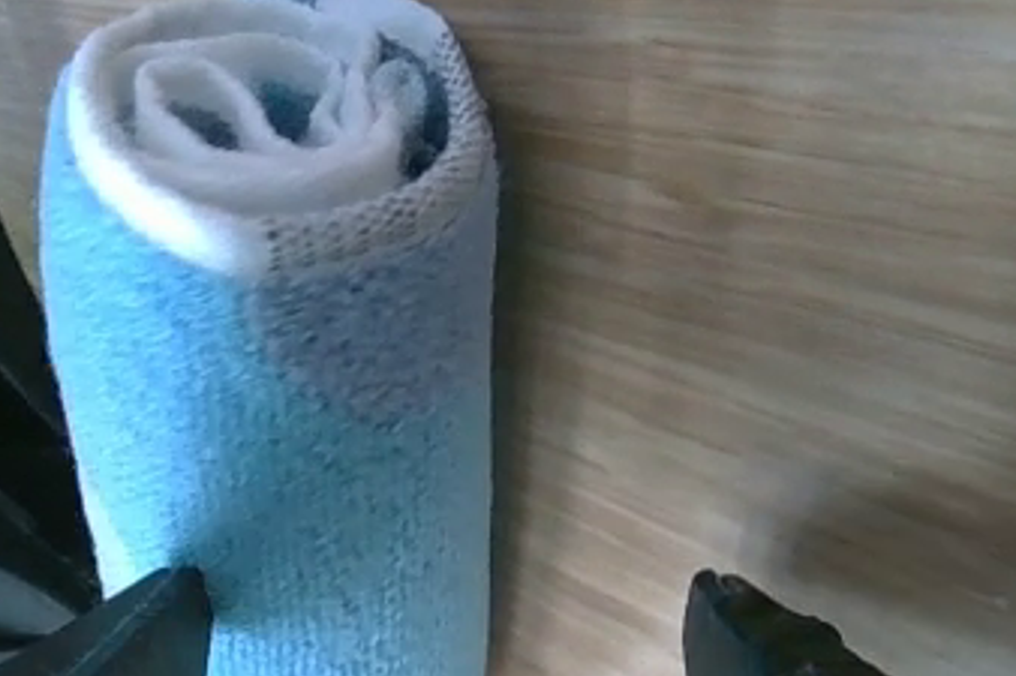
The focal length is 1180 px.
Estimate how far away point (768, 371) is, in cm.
13.5
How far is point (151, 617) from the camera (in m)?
0.123
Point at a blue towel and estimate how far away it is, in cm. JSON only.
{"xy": [269, 187], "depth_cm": 12.7}
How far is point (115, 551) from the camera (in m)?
0.160
